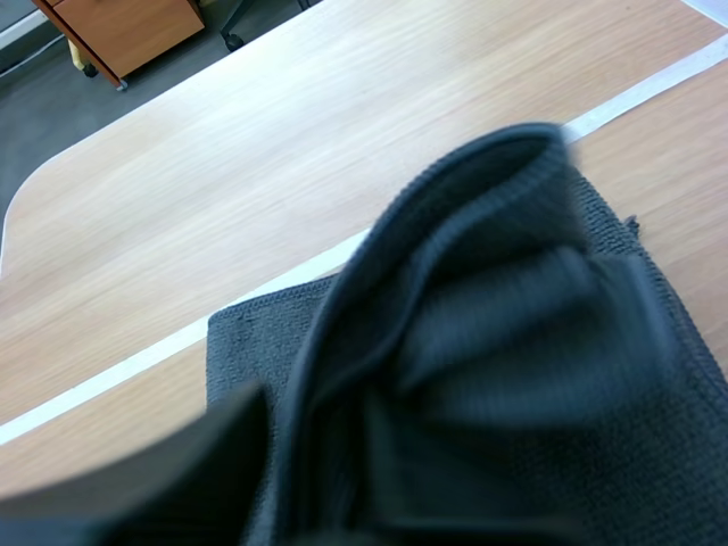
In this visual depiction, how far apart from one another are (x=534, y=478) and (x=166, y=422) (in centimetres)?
16.8

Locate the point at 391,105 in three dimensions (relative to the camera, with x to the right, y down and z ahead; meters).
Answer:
(0.014, -0.102, 0.261)

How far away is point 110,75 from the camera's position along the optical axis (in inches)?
63.96

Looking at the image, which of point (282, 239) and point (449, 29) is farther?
point (449, 29)

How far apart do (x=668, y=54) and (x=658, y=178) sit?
0.075 m

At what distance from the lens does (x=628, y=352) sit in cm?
13.9

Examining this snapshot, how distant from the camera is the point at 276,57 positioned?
1.047 ft

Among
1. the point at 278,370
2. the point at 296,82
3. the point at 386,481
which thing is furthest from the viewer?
the point at 296,82

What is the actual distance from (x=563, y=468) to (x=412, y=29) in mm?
270

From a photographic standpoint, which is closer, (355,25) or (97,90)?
(355,25)

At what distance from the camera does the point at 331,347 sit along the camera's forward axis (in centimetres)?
11.7

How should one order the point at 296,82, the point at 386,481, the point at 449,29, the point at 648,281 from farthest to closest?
the point at 296,82, the point at 449,29, the point at 648,281, the point at 386,481

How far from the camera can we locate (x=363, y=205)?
23.4 cm

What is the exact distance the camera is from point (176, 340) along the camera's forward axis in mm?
232

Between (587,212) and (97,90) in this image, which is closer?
(587,212)

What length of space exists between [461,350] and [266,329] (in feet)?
0.310

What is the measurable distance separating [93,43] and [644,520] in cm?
196.6

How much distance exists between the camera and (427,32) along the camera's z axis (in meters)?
0.280

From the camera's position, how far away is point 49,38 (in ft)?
6.668

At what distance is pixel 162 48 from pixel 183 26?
11.5cm

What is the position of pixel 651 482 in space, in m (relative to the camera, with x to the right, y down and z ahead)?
(0.085, 0.062, 0.132)

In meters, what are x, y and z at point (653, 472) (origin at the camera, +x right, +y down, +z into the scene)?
(0.086, 0.059, 0.132)

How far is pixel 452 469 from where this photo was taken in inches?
2.89
